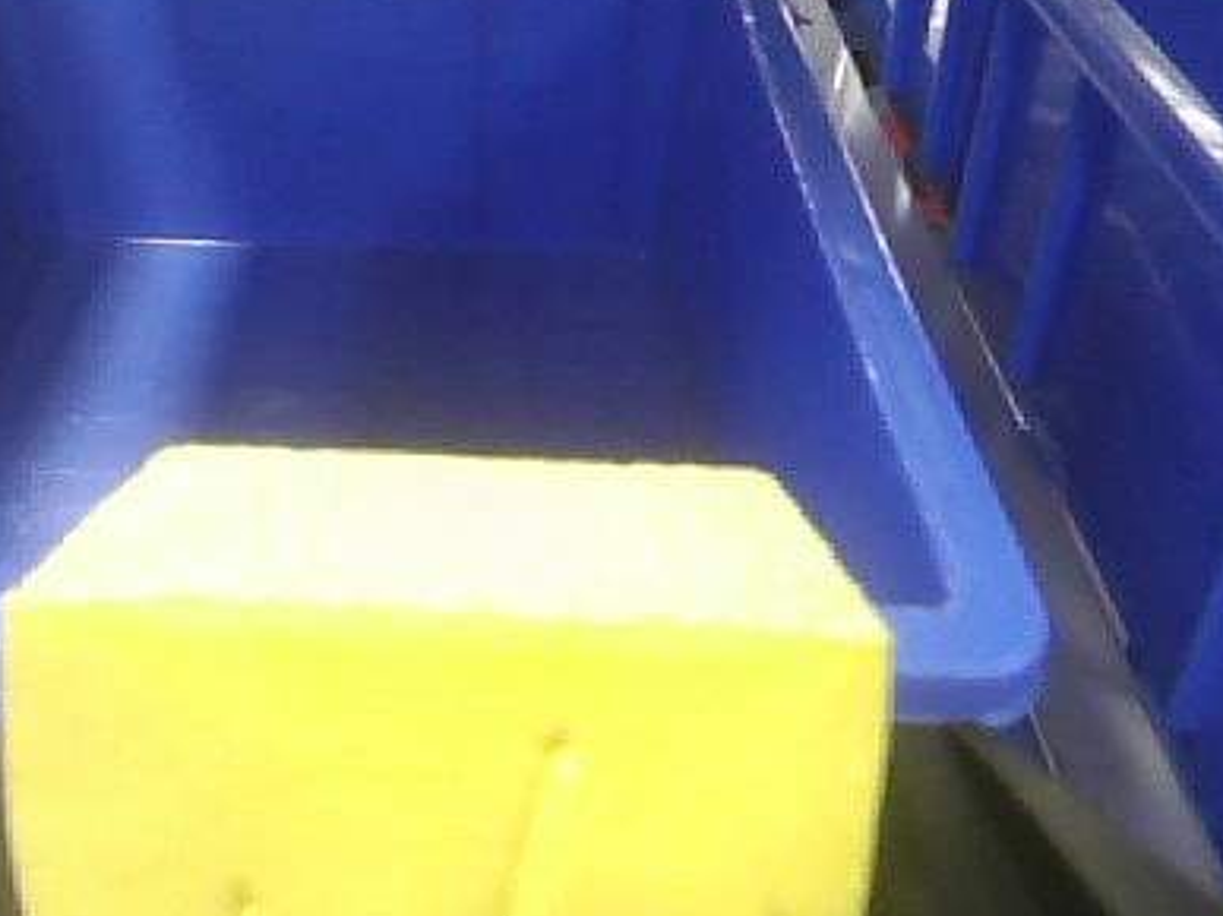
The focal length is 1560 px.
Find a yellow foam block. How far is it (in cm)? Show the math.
Location: (447, 778)
Endpoints: (14, 833), (870, 833)
Apparent size = 870 - 14 = 856 px
Real size ≈ 4.7 cm
Distance = focal length * real size / apparent size = 1560 * 4.7 / 856 = 8.6 cm
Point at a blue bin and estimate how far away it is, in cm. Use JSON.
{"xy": [1205, 238], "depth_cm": 48.1}
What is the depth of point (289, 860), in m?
0.083
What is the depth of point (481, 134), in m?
0.736
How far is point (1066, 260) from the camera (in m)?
0.594
